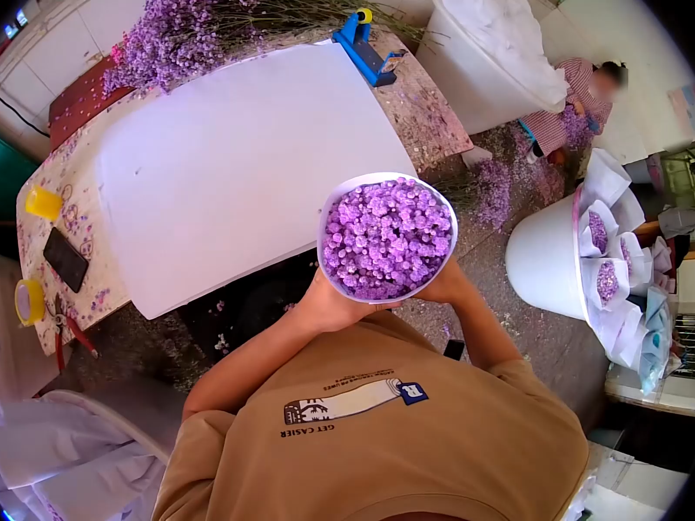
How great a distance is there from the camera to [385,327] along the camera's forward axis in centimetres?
39.8

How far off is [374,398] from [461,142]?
623mm

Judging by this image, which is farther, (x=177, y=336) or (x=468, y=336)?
(x=177, y=336)

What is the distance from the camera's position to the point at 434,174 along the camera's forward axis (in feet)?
4.286

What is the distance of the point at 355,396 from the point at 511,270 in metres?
1.473

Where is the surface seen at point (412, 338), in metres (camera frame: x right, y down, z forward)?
(0.097, 0.114, 0.376)

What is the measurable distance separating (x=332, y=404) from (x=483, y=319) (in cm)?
26.0

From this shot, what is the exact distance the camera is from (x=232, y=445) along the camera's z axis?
0.189 m

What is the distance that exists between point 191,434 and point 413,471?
0.237 metres

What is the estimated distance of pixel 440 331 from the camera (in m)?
1.236

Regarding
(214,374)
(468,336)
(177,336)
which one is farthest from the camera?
(177,336)

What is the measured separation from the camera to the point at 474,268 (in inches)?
52.14

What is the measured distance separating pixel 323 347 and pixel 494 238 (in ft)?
4.661

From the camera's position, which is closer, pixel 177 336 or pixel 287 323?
pixel 287 323

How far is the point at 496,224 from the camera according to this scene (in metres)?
1.346

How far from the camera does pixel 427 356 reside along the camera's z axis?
1.024 ft

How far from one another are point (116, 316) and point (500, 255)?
2.038m

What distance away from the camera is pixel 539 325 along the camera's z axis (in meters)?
1.514

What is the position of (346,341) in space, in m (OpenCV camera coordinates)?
(-0.001, 0.108, 0.349)

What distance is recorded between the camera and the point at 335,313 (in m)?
0.288

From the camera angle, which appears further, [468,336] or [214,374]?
[468,336]

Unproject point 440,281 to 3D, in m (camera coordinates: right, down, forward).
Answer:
(0.129, 0.029, 0.356)

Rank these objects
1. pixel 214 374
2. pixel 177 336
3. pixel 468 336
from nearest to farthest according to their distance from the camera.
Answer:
pixel 214 374 < pixel 468 336 < pixel 177 336
